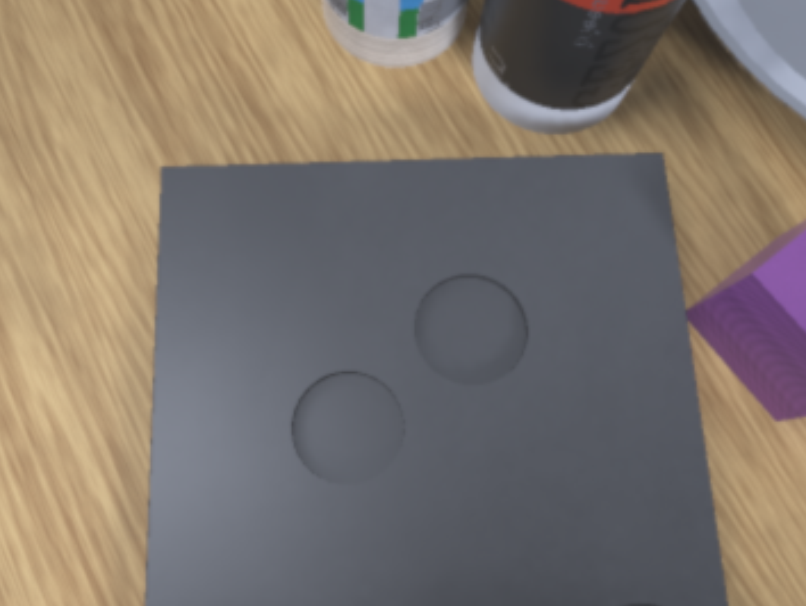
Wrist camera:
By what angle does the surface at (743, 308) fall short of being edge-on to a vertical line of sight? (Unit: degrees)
0°

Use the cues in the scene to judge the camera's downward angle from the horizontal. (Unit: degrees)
75°

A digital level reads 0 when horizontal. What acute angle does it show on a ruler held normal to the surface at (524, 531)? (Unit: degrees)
90°

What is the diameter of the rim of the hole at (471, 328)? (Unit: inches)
1.2 inches

